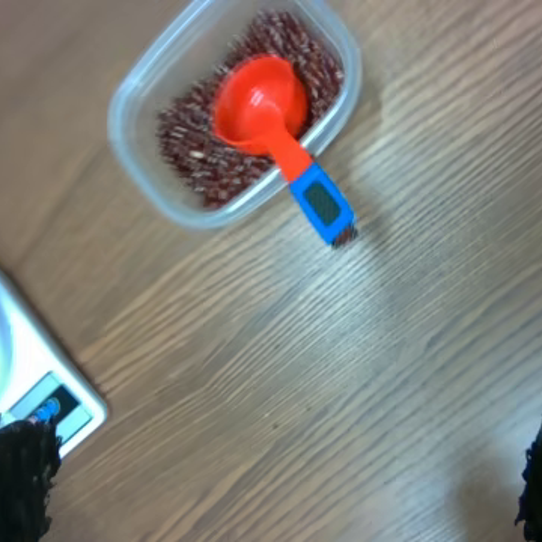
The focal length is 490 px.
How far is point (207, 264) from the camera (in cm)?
39.2
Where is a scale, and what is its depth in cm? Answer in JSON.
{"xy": [30, 386], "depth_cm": 41.6}
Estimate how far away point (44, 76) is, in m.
0.408
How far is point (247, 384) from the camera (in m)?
0.394
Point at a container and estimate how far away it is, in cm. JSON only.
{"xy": [187, 51], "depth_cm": 31.9}
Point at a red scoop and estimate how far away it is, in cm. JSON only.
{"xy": [261, 98], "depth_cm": 31.8}
